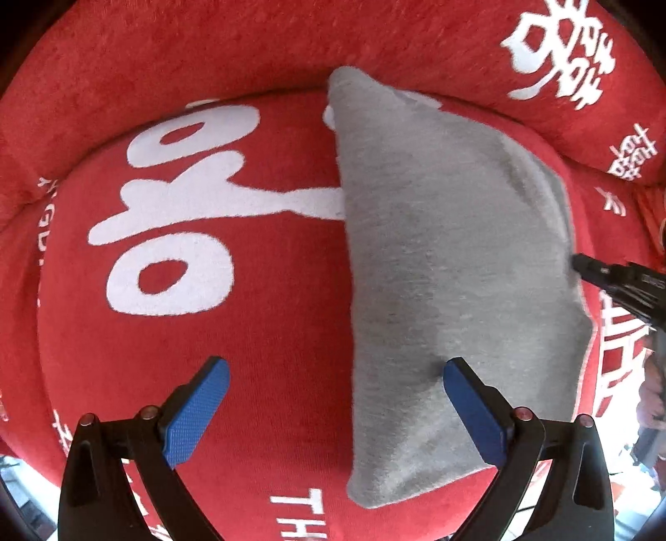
I'm trying to tell which is farther from the camera, the spot at pixel (367, 148) or the spot at pixel (231, 163). Answer in JSON. Answer: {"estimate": "spot at pixel (231, 163)"}
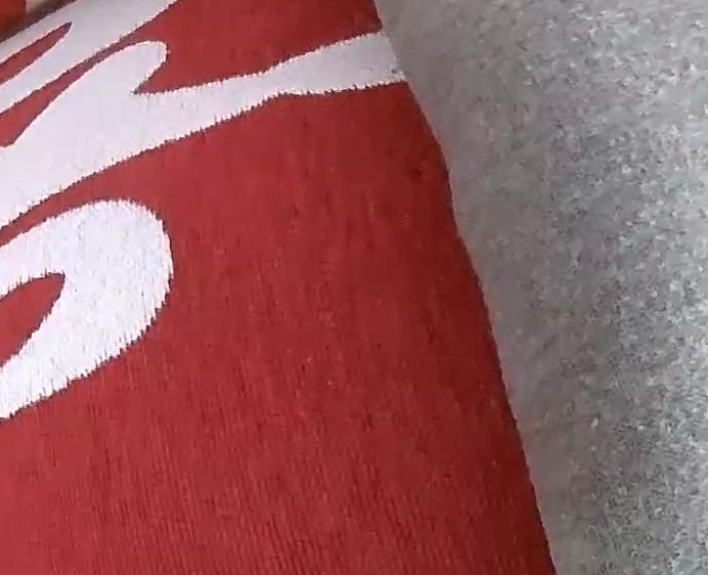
I'm trying to tell which is farther from the camera, the spot at pixel (607, 422) or the spot at pixel (437, 217). Answer in JSON. Answer: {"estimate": "spot at pixel (437, 217)"}
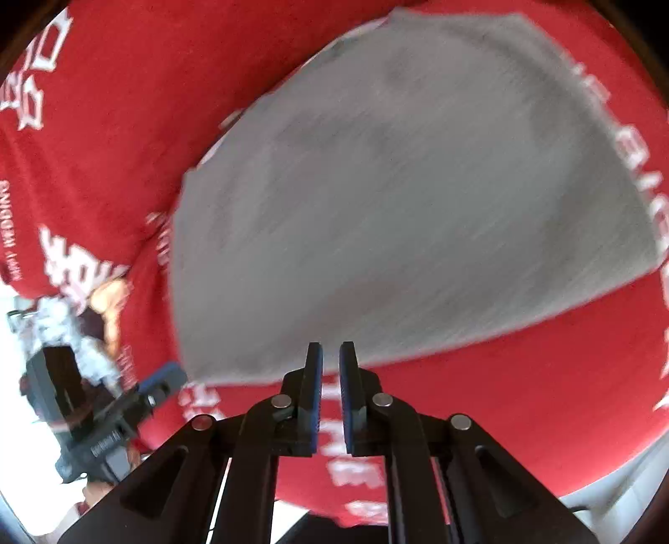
I'm trying to tell which is farther from the camera, the spot at pixel (226, 312) or the spot at pixel (312, 196). Answer in JSON. Answer: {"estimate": "spot at pixel (226, 312)"}
